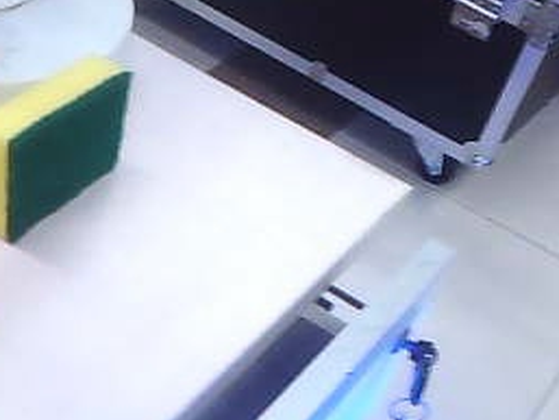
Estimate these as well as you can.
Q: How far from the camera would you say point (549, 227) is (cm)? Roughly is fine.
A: ~192 cm.
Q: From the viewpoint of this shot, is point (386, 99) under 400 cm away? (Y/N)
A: Y.
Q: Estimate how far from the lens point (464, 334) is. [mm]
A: ~1649 mm.
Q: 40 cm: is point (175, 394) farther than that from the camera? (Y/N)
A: Y.
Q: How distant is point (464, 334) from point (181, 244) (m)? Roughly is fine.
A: ~1.15 m.
